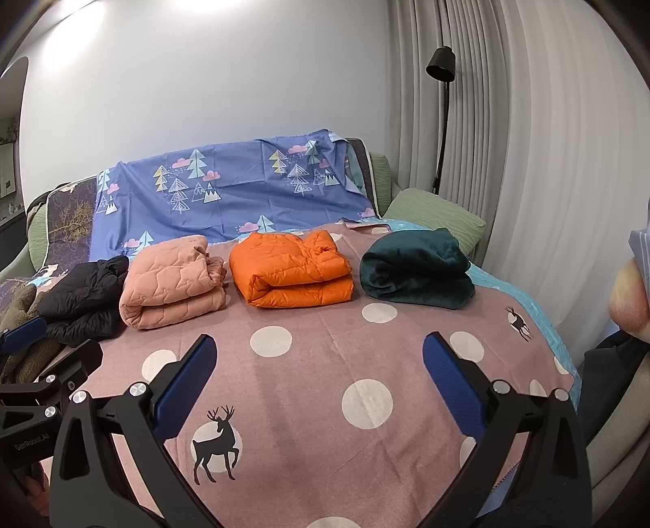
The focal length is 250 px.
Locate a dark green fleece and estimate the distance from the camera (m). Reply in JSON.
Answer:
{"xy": [417, 268], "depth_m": 0.464}

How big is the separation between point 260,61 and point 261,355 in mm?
1462

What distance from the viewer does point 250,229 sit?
109.4cm

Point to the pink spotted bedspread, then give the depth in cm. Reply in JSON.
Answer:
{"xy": [309, 390], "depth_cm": 32.1}

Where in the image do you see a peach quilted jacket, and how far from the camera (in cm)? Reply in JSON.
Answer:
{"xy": [171, 280], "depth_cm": 39.8}

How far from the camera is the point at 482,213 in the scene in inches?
34.76

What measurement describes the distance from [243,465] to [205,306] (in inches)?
12.54

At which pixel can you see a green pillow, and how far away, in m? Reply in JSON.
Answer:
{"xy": [435, 215], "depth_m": 0.951}

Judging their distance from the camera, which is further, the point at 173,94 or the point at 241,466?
the point at 173,94

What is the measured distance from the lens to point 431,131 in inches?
42.62

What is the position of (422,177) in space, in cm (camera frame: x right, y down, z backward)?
(54.1, -47.3, -122.7)

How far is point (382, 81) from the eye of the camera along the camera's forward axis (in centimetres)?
129.2

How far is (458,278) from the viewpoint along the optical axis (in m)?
0.459

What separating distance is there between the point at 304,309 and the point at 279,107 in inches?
47.50

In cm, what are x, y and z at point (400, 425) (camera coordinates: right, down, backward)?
(9.8, 20.6, -25.6)

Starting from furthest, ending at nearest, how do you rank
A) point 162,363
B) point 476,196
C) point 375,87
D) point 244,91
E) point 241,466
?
point 375,87
point 244,91
point 476,196
point 162,363
point 241,466

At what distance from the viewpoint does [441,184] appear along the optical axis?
1099mm

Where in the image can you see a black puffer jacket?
(83, 303)

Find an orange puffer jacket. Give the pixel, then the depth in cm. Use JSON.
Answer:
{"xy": [291, 268], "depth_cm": 48.9}

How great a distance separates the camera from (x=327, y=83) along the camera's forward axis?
1.205 m

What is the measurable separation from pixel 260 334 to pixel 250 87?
1307mm

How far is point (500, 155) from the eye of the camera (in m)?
0.726
